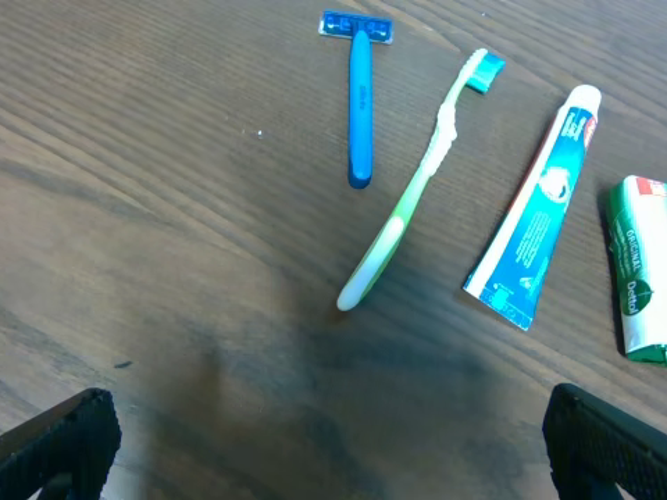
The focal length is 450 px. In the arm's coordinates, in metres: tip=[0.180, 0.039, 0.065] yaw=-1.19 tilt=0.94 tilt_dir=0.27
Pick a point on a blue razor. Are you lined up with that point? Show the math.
Blue razor: pixel (361, 28)
Where the gripper would land if lowered vertically: (283, 439)
Error right in the image ≈ 0.033 m
Error up in the image ≈ 0.217 m
Image right, in the arm's axes = (cos(yaw), sin(yaw)) = (cos(-1.19), sin(-1.19)) = (0.372, -0.928)
Image up, in the arm's axes = (-sin(yaw), cos(yaw)) = (0.928, 0.372)
Move = error right × image right + error up × image up = 0.033 × (0.372, -0.928) + 0.217 × (0.928, 0.372) = (0.214, 0.050) m
Goal = tip + move = (0.180, 0.039) + (0.214, 0.050) = (0.394, 0.089) m
Distance to move = √(0.214² + 0.050²) = 0.220 m
Lined up (within 0.02 m)? 0.220 ≥ 0.02, so no
